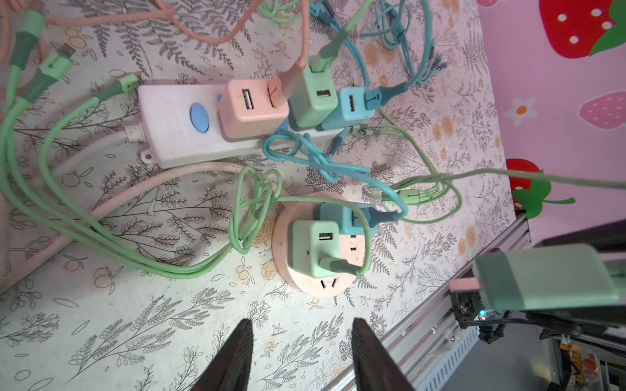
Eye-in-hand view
Splitting the image down the middle, would the right piece hold more or less of the power strip at (179, 143) than the left piece?
A: more
B: less
B

To drag a selection box from the center of the power strip at (179, 143) to the center of the pale green plug block at (314, 235) in top-origin pixel coordinates, would the y displacement be positive or negative?
A: positive
B: negative
A

Which direction, right or left as seen in the image, should the pale green plug block at (314, 235) be nudged to get it closer to the power strip at (179, 143)?
A: right
B: left
B

